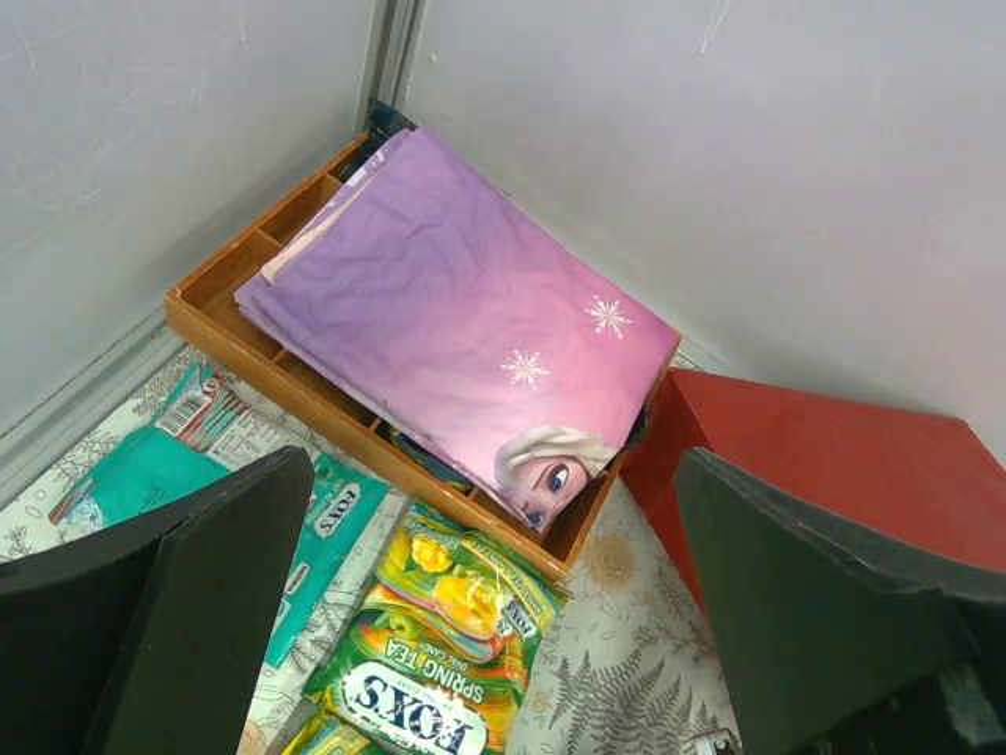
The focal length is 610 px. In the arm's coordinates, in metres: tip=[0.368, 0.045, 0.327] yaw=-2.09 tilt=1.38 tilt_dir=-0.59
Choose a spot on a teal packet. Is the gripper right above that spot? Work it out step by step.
Teal packet: pixel (205, 433)
Going straight down, the gripper lands at: (338, 620)
Gap right in the picture ≈ -0.105 m
Gap up in the picture ≈ 0.113 m
Picture right, in the arm's axes = (cos(yaw), sin(yaw)) = (cos(-2.09), sin(-2.09)) = (-0.496, -0.868)
Picture up, in the arm's axes = (-sin(yaw), cos(yaw)) = (0.868, -0.496)
Move = gap right * picture right + gap up * picture up = -0.105 * (-0.496, -0.868) + 0.113 * (0.868, -0.496) = (0.150, 0.035) m
New position = tip + move = (0.368, 0.045) + (0.150, 0.035) = (0.518, 0.080) m
Distance to move = sqrt(0.150^2 + 0.035^2) = 0.154 m
Lined up (within 0.02 m)? 0.154 >= 0.02, so no
